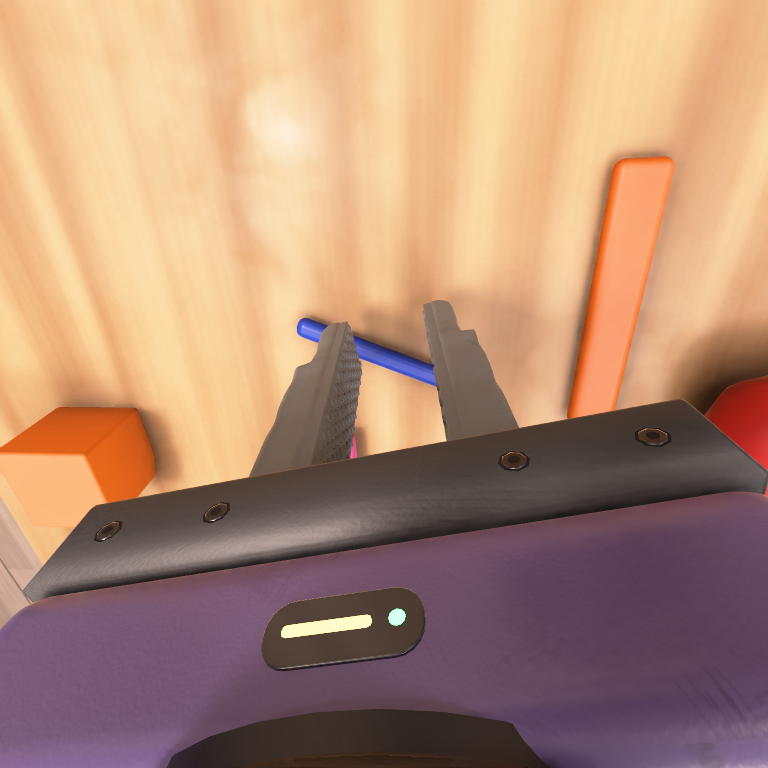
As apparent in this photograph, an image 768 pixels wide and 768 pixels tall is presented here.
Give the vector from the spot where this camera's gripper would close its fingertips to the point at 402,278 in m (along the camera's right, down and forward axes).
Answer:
(0.005, -0.029, 0.013)

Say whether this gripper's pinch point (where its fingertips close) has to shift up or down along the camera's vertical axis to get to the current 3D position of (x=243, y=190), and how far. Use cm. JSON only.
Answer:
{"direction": "up", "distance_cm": 6.3}

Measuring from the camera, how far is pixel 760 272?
183 mm

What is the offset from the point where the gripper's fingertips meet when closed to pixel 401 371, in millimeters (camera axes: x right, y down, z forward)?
(6, 13, 27)

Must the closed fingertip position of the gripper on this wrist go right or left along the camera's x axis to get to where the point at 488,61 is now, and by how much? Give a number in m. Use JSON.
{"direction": "right", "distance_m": 0.035}

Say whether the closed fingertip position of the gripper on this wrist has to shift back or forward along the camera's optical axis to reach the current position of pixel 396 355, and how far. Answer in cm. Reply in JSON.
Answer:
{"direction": "forward", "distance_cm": 2.5}

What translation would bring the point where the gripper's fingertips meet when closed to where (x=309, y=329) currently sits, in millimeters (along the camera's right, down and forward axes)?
(-38, -6, 20)

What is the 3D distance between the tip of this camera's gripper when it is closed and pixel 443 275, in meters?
0.039

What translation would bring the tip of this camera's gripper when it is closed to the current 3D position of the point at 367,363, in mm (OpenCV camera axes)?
(-11, 9, 35)

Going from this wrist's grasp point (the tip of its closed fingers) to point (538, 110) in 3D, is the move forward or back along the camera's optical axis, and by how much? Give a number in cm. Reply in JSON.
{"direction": "back", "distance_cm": 2.2}

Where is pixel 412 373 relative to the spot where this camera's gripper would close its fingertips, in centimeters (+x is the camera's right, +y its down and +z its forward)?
(1.1, 1.4, 2.7)

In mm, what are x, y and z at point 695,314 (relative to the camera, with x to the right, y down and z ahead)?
(140, -31, 194)

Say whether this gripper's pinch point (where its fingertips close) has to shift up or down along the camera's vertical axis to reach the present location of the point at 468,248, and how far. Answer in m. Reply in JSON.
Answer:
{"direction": "up", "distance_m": 0.040}

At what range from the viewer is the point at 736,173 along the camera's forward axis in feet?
0.547

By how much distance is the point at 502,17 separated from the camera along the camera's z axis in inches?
5.93

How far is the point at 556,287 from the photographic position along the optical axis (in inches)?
7.61

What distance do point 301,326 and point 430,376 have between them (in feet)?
0.218

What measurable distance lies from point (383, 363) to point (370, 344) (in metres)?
0.011

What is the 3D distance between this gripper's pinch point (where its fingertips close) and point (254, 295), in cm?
7.3
